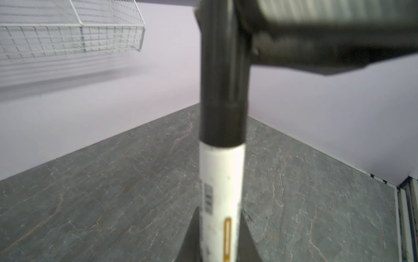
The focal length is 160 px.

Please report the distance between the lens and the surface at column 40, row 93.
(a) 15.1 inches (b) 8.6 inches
a
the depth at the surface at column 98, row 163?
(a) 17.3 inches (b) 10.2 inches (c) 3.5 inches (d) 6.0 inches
a
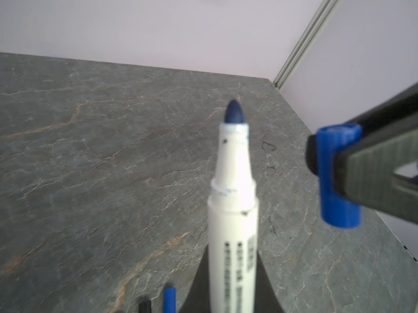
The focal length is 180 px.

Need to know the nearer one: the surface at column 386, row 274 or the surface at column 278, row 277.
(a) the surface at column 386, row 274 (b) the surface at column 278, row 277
b
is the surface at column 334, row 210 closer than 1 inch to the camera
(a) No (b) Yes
a
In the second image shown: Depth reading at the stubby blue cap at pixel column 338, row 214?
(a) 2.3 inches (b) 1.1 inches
a
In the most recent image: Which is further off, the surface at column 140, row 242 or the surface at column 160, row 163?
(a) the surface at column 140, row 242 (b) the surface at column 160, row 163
b
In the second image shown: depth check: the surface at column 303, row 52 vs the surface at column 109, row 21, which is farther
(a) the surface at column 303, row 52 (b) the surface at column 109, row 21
a
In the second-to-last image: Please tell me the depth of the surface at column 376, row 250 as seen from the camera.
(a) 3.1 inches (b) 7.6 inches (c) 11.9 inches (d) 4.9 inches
c
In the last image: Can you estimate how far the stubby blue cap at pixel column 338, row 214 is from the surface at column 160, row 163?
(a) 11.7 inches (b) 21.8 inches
a
